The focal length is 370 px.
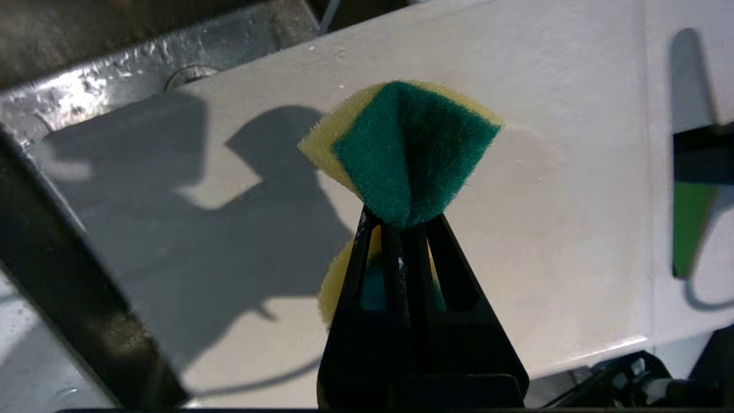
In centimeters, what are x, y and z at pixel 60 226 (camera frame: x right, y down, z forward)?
(-38.7, 1.9, 47.1)

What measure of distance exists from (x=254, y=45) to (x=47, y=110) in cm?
29.9

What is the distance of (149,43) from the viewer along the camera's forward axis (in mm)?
548

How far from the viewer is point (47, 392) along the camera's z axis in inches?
12.12

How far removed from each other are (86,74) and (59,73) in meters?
0.029

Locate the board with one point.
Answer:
[545, 200]

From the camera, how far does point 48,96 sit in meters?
0.490

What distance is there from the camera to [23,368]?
11.92 inches

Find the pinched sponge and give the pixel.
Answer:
(407, 148)

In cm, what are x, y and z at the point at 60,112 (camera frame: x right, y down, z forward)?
(-40.5, -13.0, 49.3)

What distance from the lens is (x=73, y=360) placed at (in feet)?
1.042

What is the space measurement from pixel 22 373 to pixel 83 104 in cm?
36.0

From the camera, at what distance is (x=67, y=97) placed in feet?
1.638

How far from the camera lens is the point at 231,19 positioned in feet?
1.963

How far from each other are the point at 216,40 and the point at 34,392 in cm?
50.4

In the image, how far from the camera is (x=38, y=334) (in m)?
0.309
